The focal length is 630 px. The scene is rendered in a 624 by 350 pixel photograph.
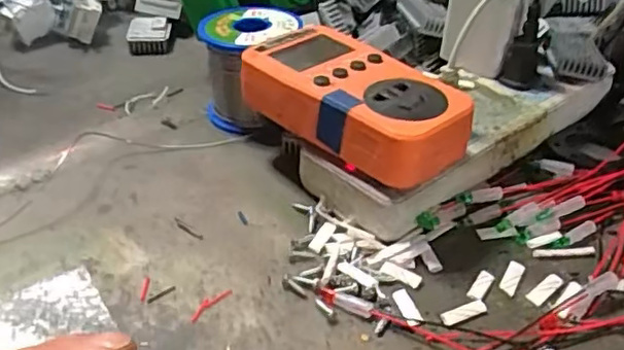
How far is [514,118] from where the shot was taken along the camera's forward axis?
0.37 meters

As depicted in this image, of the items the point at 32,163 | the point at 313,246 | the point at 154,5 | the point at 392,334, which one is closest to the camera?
the point at 392,334

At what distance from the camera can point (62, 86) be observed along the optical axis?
46.8 cm

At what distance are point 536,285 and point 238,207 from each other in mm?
161

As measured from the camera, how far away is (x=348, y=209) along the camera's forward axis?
33.6 centimetres

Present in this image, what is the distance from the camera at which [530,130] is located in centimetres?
37.6

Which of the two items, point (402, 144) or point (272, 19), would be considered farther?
point (272, 19)

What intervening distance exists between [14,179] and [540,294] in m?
0.29

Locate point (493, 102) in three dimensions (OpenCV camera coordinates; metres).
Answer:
(0.111, -0.044, 0.388)

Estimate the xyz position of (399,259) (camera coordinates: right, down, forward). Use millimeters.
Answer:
(43, 42, 316)

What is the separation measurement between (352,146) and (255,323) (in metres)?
0.10

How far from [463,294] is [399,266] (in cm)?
3.4

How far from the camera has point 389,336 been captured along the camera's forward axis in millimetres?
281

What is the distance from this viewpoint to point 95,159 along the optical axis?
390 millimetres

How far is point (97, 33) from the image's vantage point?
539 mm

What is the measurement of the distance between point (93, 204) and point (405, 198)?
0.17 meters

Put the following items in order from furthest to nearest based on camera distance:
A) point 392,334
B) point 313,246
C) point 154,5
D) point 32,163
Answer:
point 154,5
point 32,163
point 313,246
point 392,334

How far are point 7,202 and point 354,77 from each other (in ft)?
0.68

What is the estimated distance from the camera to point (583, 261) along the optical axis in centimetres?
32.1

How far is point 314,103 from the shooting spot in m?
0.33

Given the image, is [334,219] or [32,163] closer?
[334,219]

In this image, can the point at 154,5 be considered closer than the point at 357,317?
No

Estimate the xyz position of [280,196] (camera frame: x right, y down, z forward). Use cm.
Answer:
(-1.8, 1.2, 36.3)
